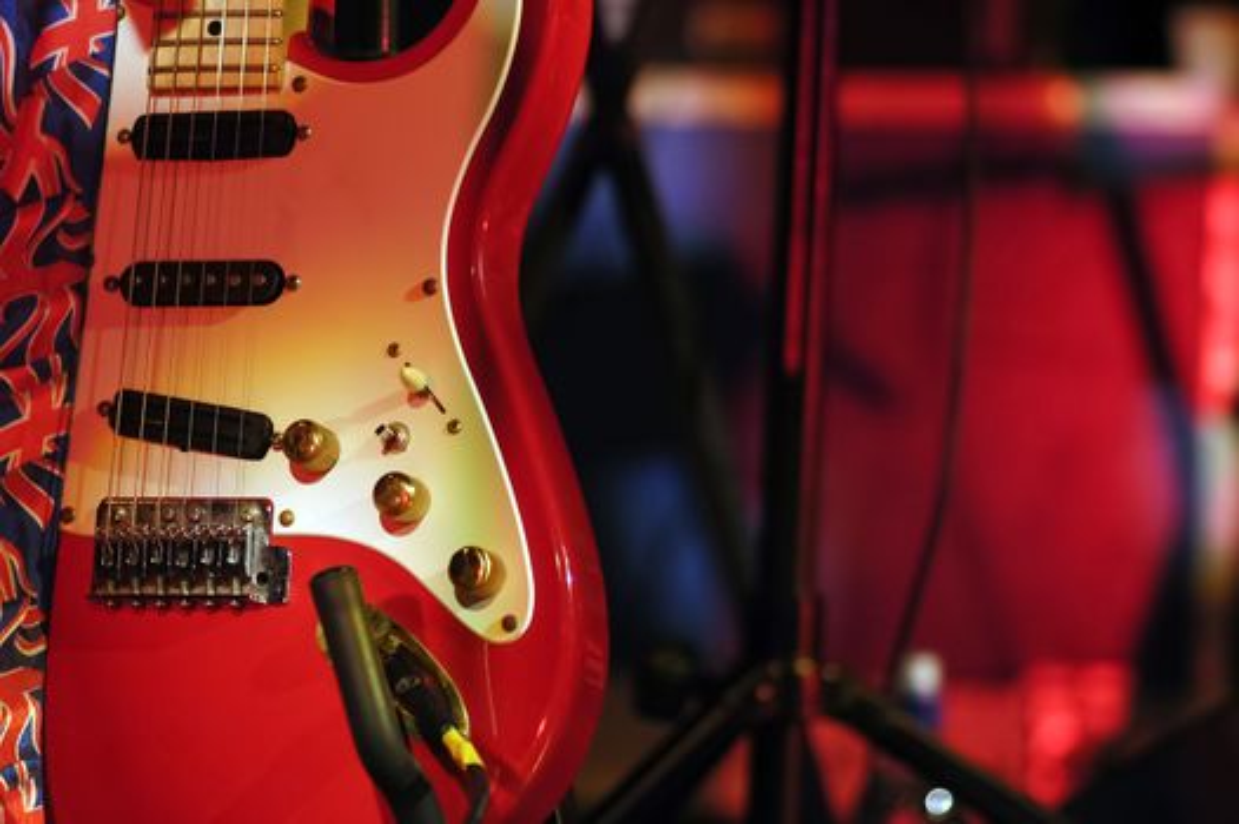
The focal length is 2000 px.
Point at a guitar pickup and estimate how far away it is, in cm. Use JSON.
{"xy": [215, 135], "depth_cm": 84.1}
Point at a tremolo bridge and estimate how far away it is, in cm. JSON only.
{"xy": [187, 552], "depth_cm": 80.8}
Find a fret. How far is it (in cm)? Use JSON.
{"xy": [217, 69], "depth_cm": 84.8}
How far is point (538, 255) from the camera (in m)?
1.109
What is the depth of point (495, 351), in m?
0.794
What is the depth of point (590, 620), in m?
0.777
